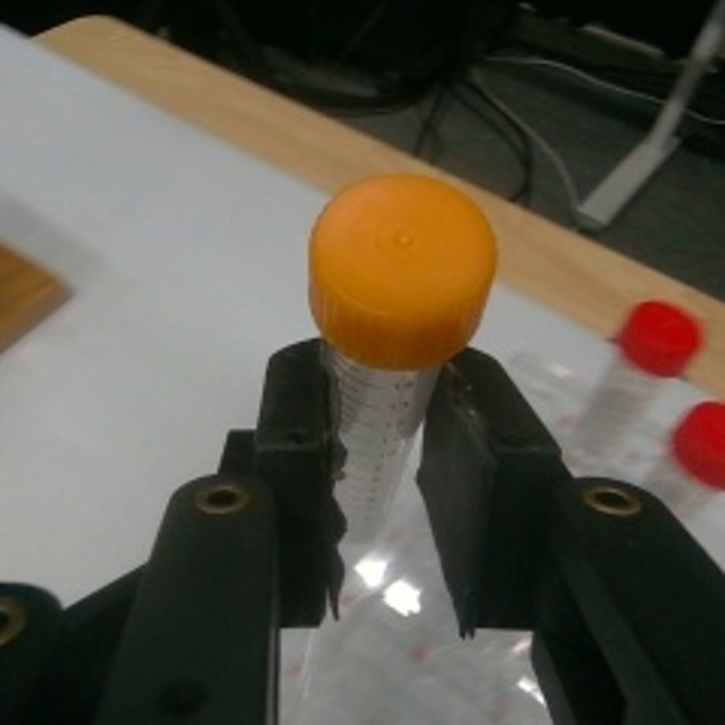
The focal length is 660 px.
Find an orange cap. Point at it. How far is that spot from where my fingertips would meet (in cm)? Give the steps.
Where the fingertips would meet: at (365, 400), depth ≈ 11.2 cm
Orange cap: at (400, 240), depth ≈ 5.9 cm
Ahead = object depth − fingertip depth = 5.9 − 11.2 = -5.3 cm
Right of the fingertips ≈ -0.1 cm
Down from the fingertips ≈ -1.7 cm
Distance = √(ahead² + right² + down²) = √((-5.3)² + (-0.1)² + (-1.7)²) = 5.6 cm
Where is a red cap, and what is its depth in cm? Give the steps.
Pixel: (660, 339)
Opposite edges: (630, 318), (690, 359)
Span in the image = √((690 − 630)² + (359 − 318)²) = 73 px
True span ≈ 1.9 cm
Distance = focal length × true span ÷ span in the image = 660 × 1.9 ÷ 73 = 17.2 cm
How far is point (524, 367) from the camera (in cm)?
33.3
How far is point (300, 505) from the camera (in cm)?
7.7
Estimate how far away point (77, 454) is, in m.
0.29
